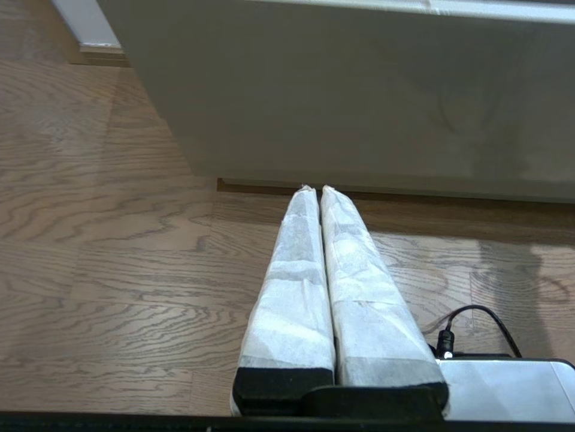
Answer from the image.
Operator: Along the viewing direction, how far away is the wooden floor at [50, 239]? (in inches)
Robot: 36.4 inches from the camera.
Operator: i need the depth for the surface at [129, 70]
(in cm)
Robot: Depth: 107.0 centimeters.
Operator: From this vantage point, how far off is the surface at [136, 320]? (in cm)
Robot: Close to 87.2 centimeters.
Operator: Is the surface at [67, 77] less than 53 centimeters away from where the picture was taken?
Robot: No
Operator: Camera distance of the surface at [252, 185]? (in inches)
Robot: Looks like 37.0 inches.
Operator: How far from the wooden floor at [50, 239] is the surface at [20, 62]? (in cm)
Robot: Approximately 53.4 centimeters.
